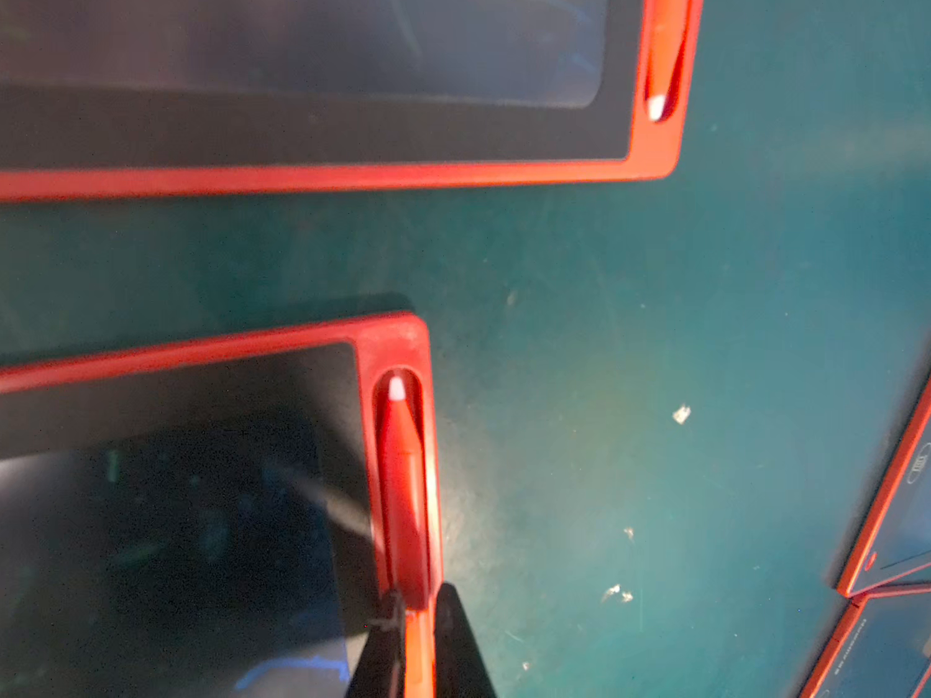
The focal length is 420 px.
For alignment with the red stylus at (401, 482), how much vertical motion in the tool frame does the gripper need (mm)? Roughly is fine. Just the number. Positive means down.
-30
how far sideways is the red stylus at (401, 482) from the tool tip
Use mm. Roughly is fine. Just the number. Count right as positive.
-4
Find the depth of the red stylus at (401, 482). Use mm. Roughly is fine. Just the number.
83
